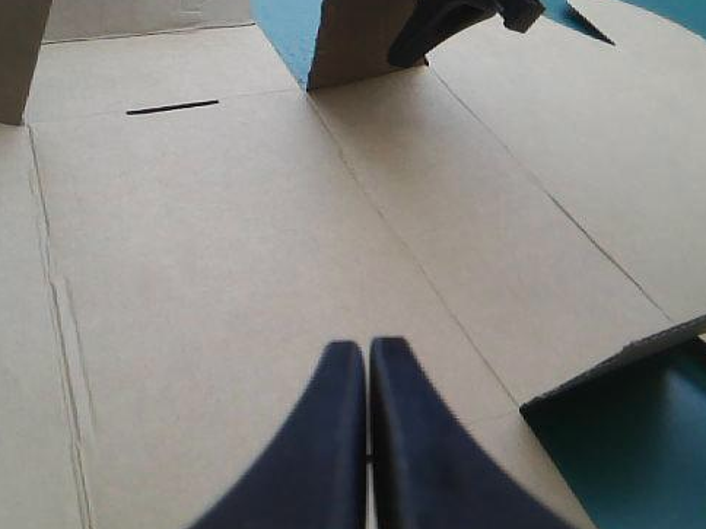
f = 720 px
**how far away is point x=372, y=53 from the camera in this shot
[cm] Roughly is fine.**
51 centimetres

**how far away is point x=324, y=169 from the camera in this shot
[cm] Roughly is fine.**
44 centimetres

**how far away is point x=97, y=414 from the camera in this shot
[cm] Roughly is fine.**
31 centimetres

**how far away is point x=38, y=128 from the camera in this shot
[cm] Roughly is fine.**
45 centimetres

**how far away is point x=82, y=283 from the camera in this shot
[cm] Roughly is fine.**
36 centimetres

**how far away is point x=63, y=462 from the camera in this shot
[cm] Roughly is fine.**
29 centimetres

